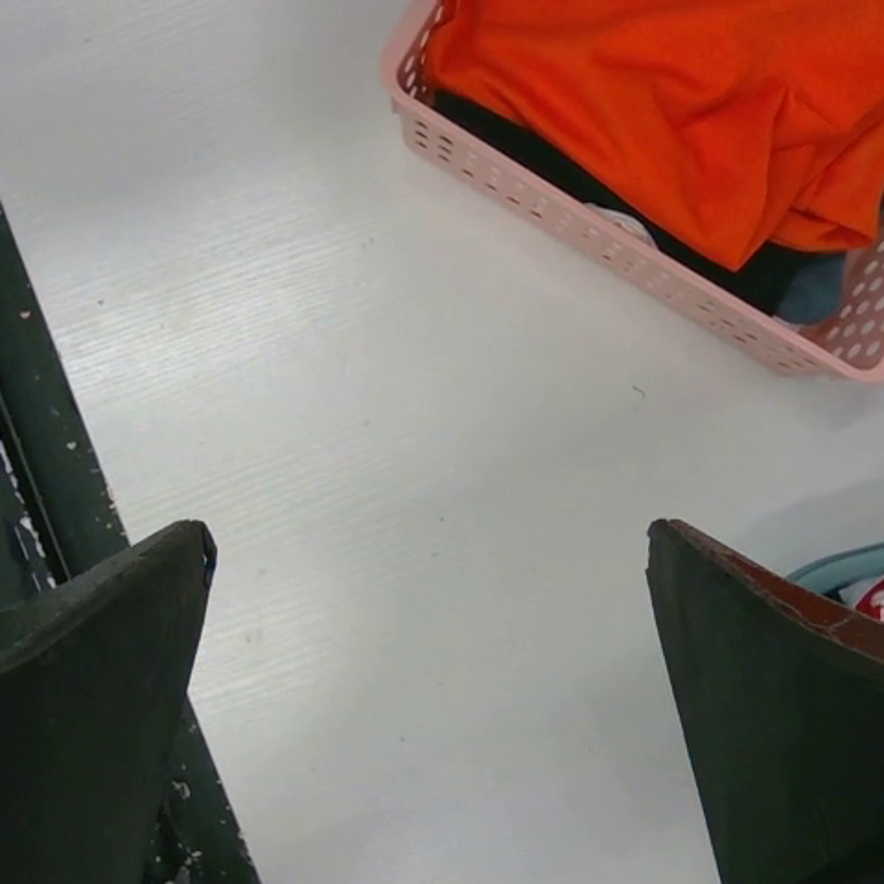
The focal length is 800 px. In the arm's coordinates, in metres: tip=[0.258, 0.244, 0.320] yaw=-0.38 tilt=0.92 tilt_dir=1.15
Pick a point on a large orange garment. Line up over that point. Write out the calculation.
Large orange garment: pixel (722, 102)
Where the gripper would land: (400, 489)
Error right in the picture ~ 0.152 m
Error up in the picture ~ 0.189 m
Picture right, in the arm's axes = (cos(yaw), sin(yaw)) = (cos(-0.38), sin(-0.38)) = (0.929, -0.371)
Picture up, in the arm's axes = (-sin(yaw), cos(yaw)) = (0.371, 0.929)
Move = error right * picture right + error up * picture up = 0.152 * (0.929, -0.371) + 0.189 * (0.371, 0.929) = (0.211, 0.119) m
New position = tip + move = (0.258, 0.244) + (0.211, 0.119) = (0.469, 0.363) m
Distance to move = sqrt(0.211**2 + 0.119**2) = 0.242 m
Already lined up (within 0.02 m)? 0.242 >= 0.02, so no
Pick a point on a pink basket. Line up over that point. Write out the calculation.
Pink basket: pixel (859, 345)
Where the gripper would land: (400, 489)
Error right in the picture ~ 0.238 m
Error up in the picture ~ 0.078 m
Picture right, in the arm's axes = (cos(yaw), sin(yaw)) = (cos(-0.38), sin(-0.38)) = (0.929, -0.371)
Picture up, in the arm's axes = (-sin(yaw), cos(yaw)) = (0.371, 0.929)
Move = error right * picture right + error up * picture up = 0.238 * (0.929, -0.371) + 0.078 * (0.371, 0.929) = (0.250, -0.016) m
New position = tip + move = (0.258, 0.244) + (0.250, -0.016) = (0.508, 0.228) m
Distance to move = sqrt(0.250**2 + (-0.016)**2) = 0.251 m
Already lined up (within 0.02 m)? 0.251 >= 0.02, so no
